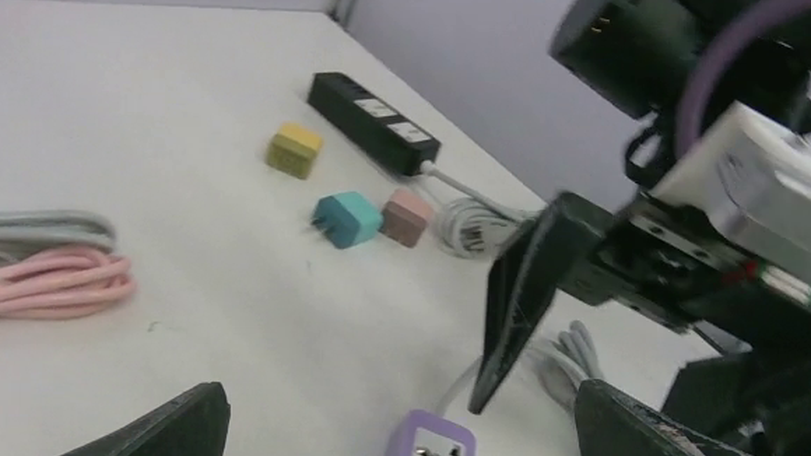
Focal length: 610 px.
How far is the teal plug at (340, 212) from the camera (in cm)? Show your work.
True size ≈ 5.0 cm
Opposite edges: (326, 197), (368, 240)
Size in pixels = √((368 − 326)² + (240 − 197)²) = 60 px
Distance = focal length × true size ÷ size in pixels = 610 × 5.0 ÷ 60 = 50.8 cm
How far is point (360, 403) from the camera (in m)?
0.407
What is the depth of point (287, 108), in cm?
62.6
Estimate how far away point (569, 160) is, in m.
0.785
